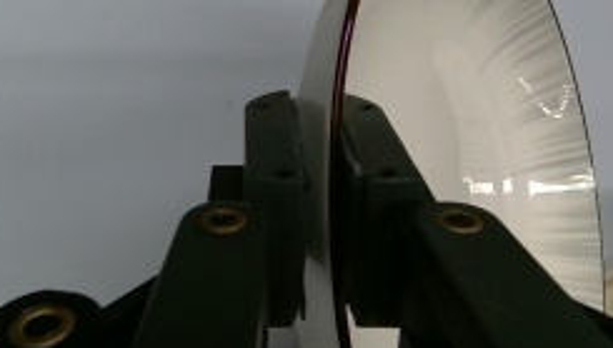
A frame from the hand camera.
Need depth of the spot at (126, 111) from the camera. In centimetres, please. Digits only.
21.0
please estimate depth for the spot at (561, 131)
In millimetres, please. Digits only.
202
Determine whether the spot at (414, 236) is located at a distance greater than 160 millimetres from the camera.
no
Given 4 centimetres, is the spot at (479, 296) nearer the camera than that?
no
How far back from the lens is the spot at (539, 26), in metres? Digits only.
0.192
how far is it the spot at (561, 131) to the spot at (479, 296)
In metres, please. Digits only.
0.161
